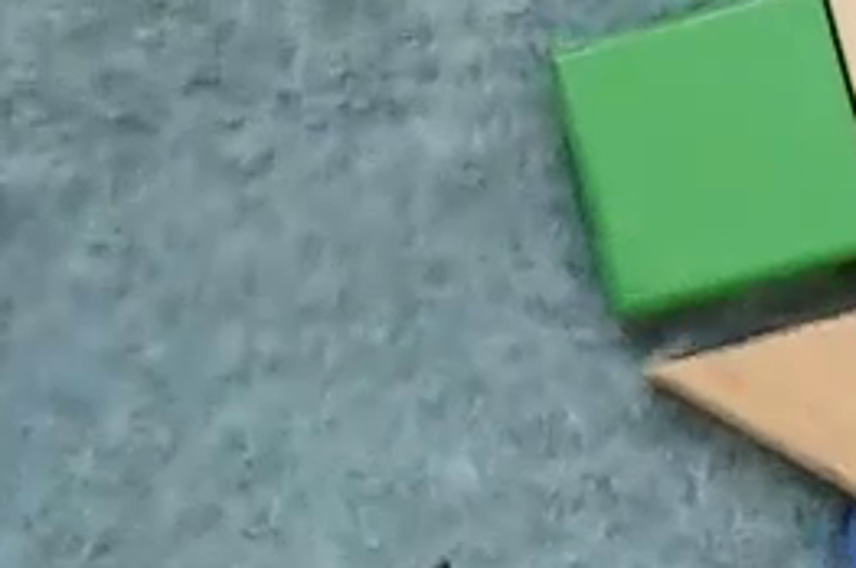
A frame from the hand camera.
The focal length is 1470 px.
[request] In this wrist photo, which way must the green square be shifted sideways to sit at the horizontal centre?
[reply] left
[request] Fingers open to 2.1 in. Is the green square too wide for them?
[reply] no
